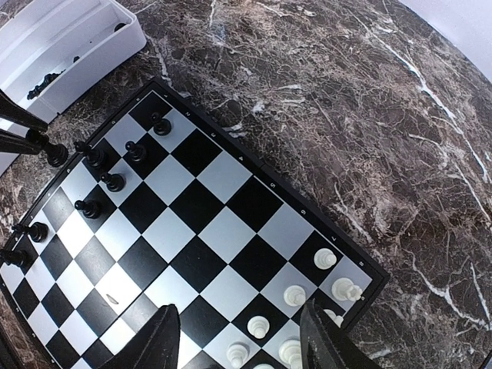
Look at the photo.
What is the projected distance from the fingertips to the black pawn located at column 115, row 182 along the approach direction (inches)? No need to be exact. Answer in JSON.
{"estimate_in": 5}
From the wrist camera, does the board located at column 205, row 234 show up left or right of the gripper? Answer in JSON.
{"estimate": "left"}
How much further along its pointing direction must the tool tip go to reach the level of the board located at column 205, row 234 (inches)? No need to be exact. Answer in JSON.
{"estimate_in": 4}
